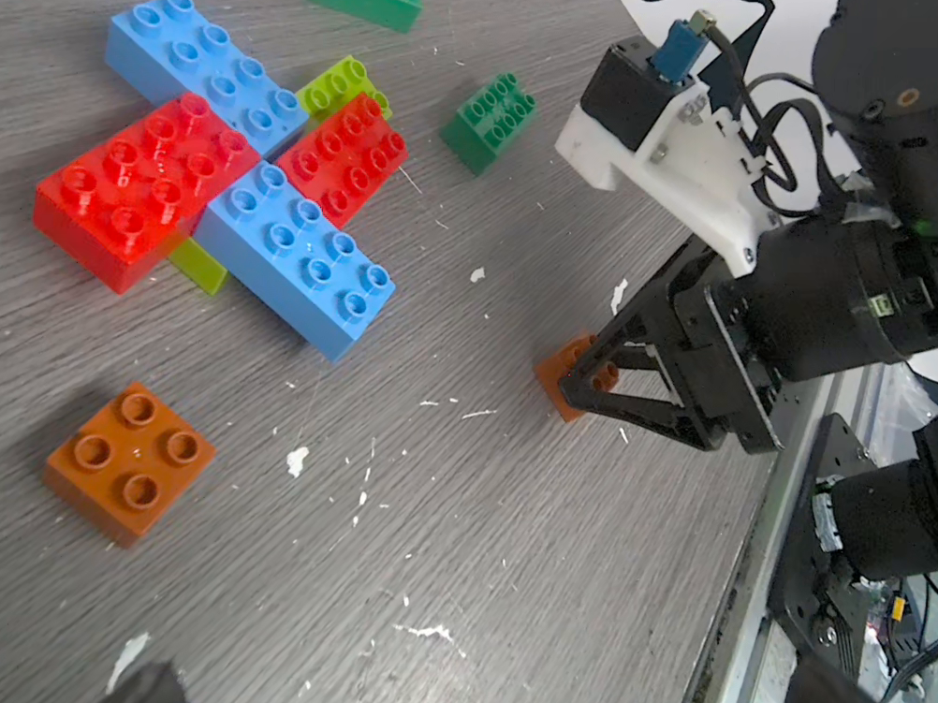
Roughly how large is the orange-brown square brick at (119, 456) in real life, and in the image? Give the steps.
Physical size ≈ 3.1 cm
Edges: (85, 424), (171, 503)
Apparent size = √((171 − 85)² + (503 − 424)²) = 117 px
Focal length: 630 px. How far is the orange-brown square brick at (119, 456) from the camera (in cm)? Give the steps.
Depth = focal length × physical size ÷ apparent size = 630 × 3.1 ÷ 117 = 16.7 cm
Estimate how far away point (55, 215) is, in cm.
18.1
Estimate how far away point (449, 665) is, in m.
0.233
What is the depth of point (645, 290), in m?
0.243
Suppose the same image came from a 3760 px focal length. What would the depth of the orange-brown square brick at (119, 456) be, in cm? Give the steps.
Depth = focal length × physical size ÷ apparent size = 3760 × 3.1 ÷ 117 = 99.6 cm
